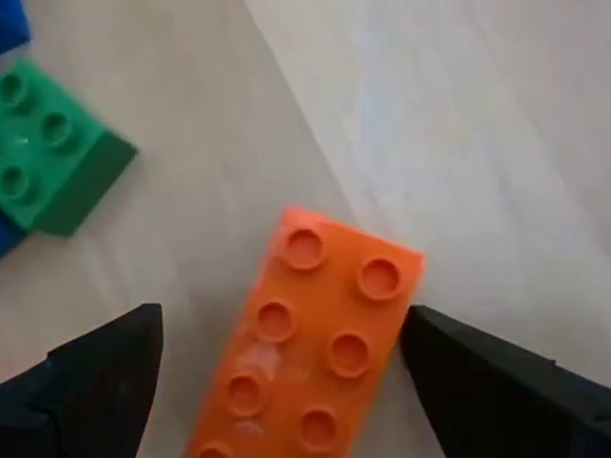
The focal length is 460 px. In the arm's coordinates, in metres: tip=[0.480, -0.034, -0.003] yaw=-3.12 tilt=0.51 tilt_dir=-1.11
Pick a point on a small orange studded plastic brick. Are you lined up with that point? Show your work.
Small orange studded plastic brick: pixel (298, 375)
Spot straight below the gripper: (289, 320)
Gap right in the image ≈ 0.005 m
Gap up in the image ≈ -0.008 m
Image right, in the arm's axes = (cos(yaw), sin(yaw)) = (cos(-3.12), sin(-3.12)) = (-1.000, -0.022)
Image up, in the arm's axes = (-sin(yaw), cos(yaw)) = (0.022, -1.000)
Move = gap right × image right + gap up × image up = 0.005 × (-1.000, -0.022) + (-0.008) × (0.022, -1.000) = (-0.005, 0.008) m
Goal = tip + move = (0.480, -0.034) + (-0.005, 0.008) = (0.475, -0.026) m
Length of the move = √((-0.005)² + 0.008²) = 0.009 m
Lined up (within 0.02 m)? 0.009 < 0.02, so yes
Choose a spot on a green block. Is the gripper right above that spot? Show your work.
Green block: pixel (37, 153)
Spot straight below the gripper: (289, 320)
Gap right in the image ≈ -0.055 m
Gap up in the image ≈ 0.039 m
Image right, in the arm's axes = (cos(yaw), sin(yaw)) = (cos(-3.12), sin(-3.12)) = (-1.000, -0.022)
Image up, in the arm's axes = (-sin(yaw), cos(yaw)) = (0.022, -1.000)
Move = gap right × image right + gap up × image up = -0.055 × (-1.000, -0.022) + 0.039 × (0.022, -1.000) = (0.056, -0.038) m
Goal = tip + move = (0.480, -0.034) + (0.056, -0.038) = (0.536, -0.072) m
Length of the move = √(0.056² + (-0.038)²) = 0.068 m
Lined up (within 0.02 m)? 0.068 ≥ 0.02, so no
